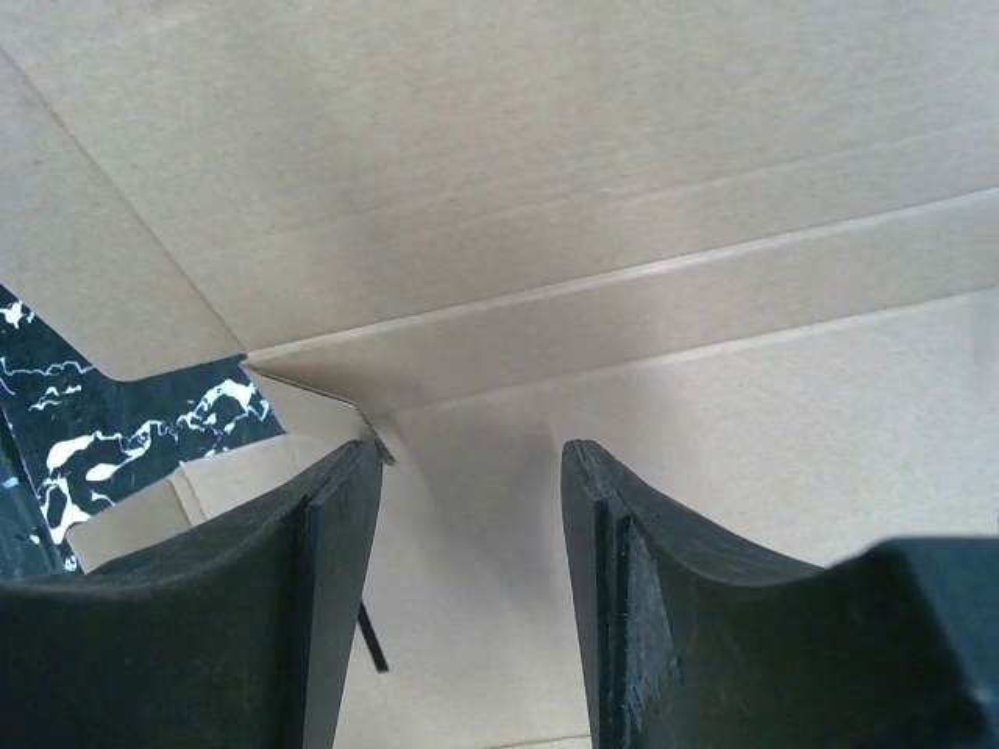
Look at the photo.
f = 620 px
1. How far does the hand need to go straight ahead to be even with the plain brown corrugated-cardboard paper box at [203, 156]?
2.7 centimetres forward.
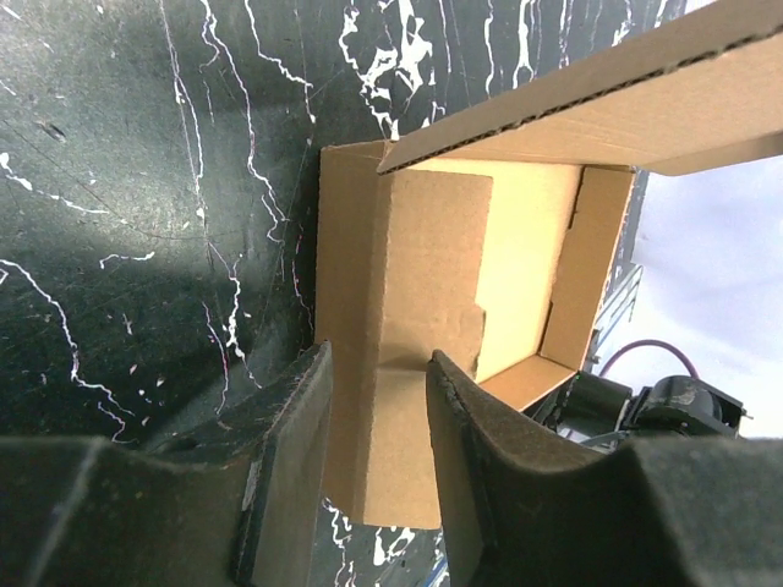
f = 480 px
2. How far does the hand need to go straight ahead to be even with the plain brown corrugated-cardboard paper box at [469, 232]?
2.3 centimetres forward.
